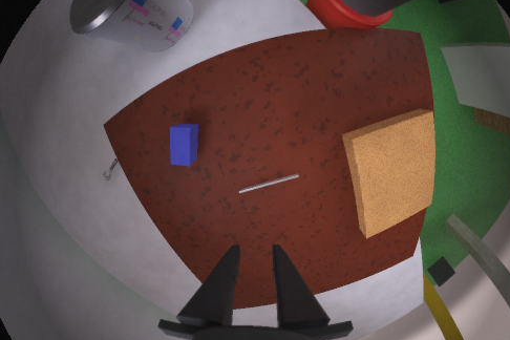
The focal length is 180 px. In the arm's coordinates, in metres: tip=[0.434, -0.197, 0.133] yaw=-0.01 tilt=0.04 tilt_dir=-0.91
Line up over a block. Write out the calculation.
Block: pixel (184, 144)
Going straight down, the gripper lands at: (257, 191)
Gap right in the picture ≈ -0.069 m
Gap up in the picture ≈ 0.070 m
Picture right, in the arm's axes = (cos(yaw), sin(yaw)) = (cos(-0.01), sin(-0.01)) = (1.000, -0.010)
Picture up, in the arm's axes = (-sin(yaw), cos(yaw)) = (0.010, 1.000)
Move = gap right × picture right + gap up × picture up = -0.069 × (1.000, -0.010) + 0.070 × (0.010, 1.000) = (-0.068, 0.071) m
Target = tip + move = (0.434, -0.197) + (-0.068, 0.071) = (0.366, -0.126) m
Length of the move = √((-0.068)² + 0.071²) = 0.098 m
Lined up to begin with (within 0.02 m)? 0.098 ≥ 0.02, so no
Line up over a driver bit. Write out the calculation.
Driver bit: pixel (269, 183)
Going straight down, the gripper lands at: (257, 191)
Gap right in the picture ≈ 0.014 m
Gap up in the picture ≈ 0.013 m
Picture right, in the arm's axes = (cos(yaw), sin(yaw)) = (cos(-0.01), sin(-0.01)) = (1.000, -0.010)
Picture up, in the arm's axes = (-sin(yaw), cos(yaw)) = (0.010, 1.000)
Move = gap right × picture right + gap up × picture up = 0.014 × (1.000, -0.010) + 0.013 × (0.010, 1.000) = (0.014, 0.013) m
Target = tip + move = (0.434, -0.197) + (0.014, 0.013) = (0.448, -0.184) m
Length of the move = √(0.014² + 0.013²) = 0.019 m
Lined up to begin with (within 0.02 m)? 0.019 < 0.02, so yes
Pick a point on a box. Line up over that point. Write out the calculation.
Box: pixel (391, 169)
Going straight down, the gripper lands at: (257, 191)
Gap right in the picture ≈ 0.161 m
Gap up in the picture ≈ 0.037 m
Picture right, in the arm's axes = (cos(yaw), sin(yaw)) = (cos(-0.01), sin(-0.01)) = (1.000, -0.010)
Picture up, in the arm's axes = (-sin(yaw), cos(yaw)) = (0.010, 1.000)
Move = gap right × picture right + gap up × picture up = 0.161 × (1.000, -0.010) + 0.037 × (0.010, 1.000) = (0.161, 0.035) m
Target = tip + move = (0.434, -0.197) + (0.161, 0.035) = (0.595, -0.162) m
Length of the move = √(0.161² + 0.035²) = 0.165 m
Lined up to begin with (within 0.02 m)? 0.165 ≥ 0.02, so no
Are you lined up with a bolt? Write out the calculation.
Bolt: pixel (108, 174)
Going straight down, the gripper lands at: (257, 191)
Gap right in the picture ≈ -0.209 m
Gap up in the picture ≈ 0.042 m
Picture right, in the arm's axes = (cos(yaw), sin(yaw)) = (cos(-0.01), sin(-0.01)) = (1.000, -0.010)
Picture up, in the arm's axes = (-sin(yaw), cos(yaw)) = (0.010, 1.000)
Move = gap right × picture right + gap up × picture up = -0.209 × (1.000, -0.010) + 0.042 × (0.010, 1.000) = (-0.209, 0.044) m
Target = tip + move = (0.434, -0.197) + (-0.209, 0.044) = (0.225, -0.153) m
Length of the move = √((-0.209)² + 0.044²) = 0.214 m
Lined up (within 0.02 m)? 0.214 ≥ 0.02, so no
